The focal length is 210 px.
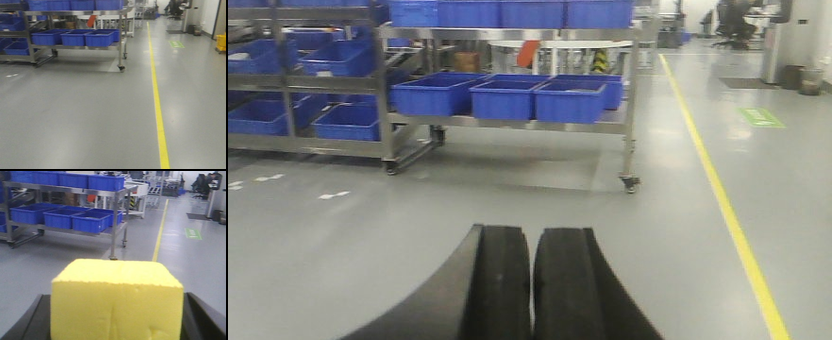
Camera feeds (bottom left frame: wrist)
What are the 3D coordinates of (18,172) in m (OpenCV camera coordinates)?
(-1.108, -0.985, 2.515)

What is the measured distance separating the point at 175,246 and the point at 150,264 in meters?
3.074

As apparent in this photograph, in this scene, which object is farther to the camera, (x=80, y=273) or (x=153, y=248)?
(x=153, y=248)

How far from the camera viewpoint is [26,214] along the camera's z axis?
2.438 m

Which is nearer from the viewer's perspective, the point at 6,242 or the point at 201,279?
the point at 201,279

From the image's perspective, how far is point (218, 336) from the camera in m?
0.077

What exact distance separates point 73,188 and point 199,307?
2401 millimetres

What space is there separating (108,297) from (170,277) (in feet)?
0.093

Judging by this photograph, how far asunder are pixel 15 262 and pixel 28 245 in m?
0.523

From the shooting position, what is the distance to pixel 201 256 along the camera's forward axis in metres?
2.773

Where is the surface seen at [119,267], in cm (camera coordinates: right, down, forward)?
(0.3, 0.5, 9.2)

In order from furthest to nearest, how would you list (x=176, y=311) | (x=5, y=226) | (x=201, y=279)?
(x=5, y=226) > (x=201, y=279) > (x=176, y=311)

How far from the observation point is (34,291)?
2041mm

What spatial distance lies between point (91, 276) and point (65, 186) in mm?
2437

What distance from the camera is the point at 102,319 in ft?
0.258

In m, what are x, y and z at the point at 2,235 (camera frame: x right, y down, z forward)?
(-1.396, -0.250, 2.734)

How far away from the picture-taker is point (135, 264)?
3.81 inches

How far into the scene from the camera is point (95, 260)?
103 mm

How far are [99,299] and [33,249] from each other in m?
2.884

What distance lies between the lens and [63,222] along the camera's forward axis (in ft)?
7.590

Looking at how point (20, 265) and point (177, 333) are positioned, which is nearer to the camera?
point (177, 333)

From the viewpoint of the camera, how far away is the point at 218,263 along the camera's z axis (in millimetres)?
2680

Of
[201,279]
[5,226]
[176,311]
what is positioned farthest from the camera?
[5,226]
